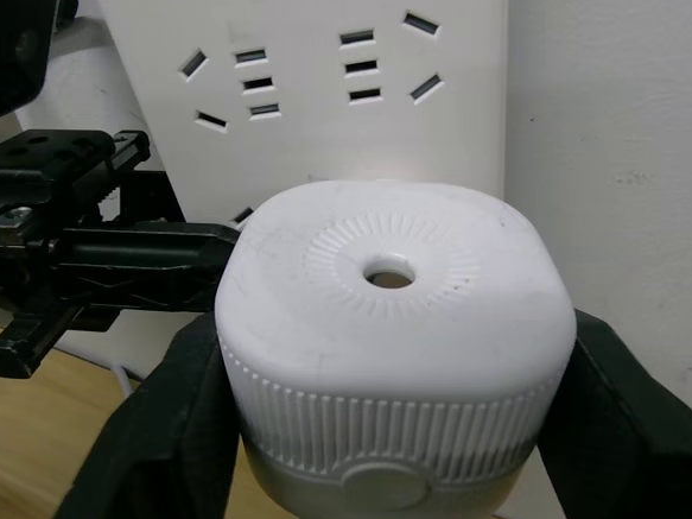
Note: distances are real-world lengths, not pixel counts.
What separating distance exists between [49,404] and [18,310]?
305 millimetres

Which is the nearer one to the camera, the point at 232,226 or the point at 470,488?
the point at 470,488

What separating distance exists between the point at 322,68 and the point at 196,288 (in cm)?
6.3

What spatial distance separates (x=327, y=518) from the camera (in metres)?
0.08

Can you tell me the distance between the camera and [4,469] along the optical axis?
12.81 inches

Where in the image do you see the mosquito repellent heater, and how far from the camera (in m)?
[392, 336], 0.066 m

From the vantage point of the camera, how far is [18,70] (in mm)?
120

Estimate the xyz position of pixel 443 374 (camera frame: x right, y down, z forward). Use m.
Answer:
(0.013, 0.015, 0.062)

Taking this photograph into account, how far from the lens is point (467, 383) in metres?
0.06

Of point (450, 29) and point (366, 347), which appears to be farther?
point (450, 29)

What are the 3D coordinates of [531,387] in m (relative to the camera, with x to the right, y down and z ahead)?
(0.026, 0.018, 0.064)

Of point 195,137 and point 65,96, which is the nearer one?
point 195,137

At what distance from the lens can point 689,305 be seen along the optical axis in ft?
0.56

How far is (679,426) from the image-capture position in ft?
0.20

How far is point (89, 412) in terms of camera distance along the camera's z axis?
359 mm

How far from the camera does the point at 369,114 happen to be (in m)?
0.11

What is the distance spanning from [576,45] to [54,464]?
1.306 feet
